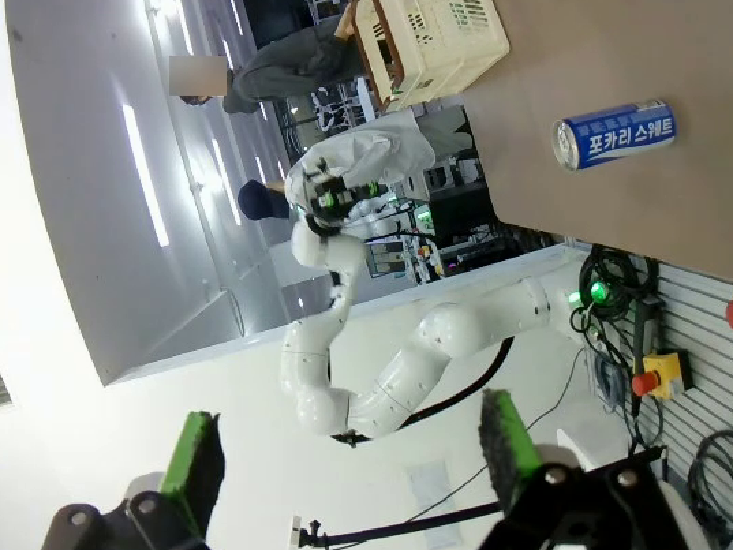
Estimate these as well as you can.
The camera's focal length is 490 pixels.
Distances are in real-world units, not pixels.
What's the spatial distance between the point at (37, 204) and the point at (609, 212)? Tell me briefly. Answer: About 7.7 feet.
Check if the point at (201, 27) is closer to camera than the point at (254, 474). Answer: no
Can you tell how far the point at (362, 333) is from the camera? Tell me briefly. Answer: I'd estimate 6.3 feet.
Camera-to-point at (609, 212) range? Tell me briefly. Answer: I'd estimate 2.1 feet.
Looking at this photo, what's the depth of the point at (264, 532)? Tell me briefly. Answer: Somewhere near 6.7 feet.
